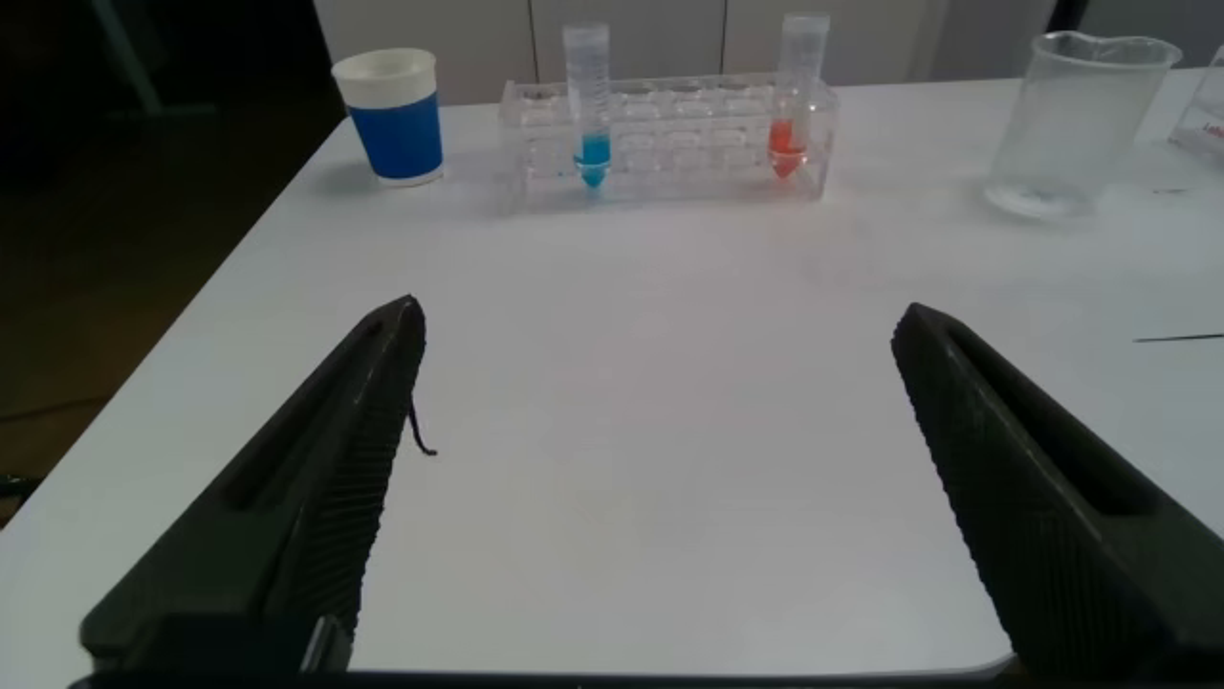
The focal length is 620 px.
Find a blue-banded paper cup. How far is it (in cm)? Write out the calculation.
Location: (385, 77)
Opposite edges: (383, 51), (392, 185)
Size in pixels = sqrt((392 - 383)^2 + (185 - 51)^2) = 134 px
Physical size: about 10.3 cm
Depth = focal length * physical size / size in pixels = 620 * 10.3 / 134 = 47.7 cm
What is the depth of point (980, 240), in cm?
41.5
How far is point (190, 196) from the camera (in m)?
2.262
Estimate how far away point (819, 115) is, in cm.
43.2
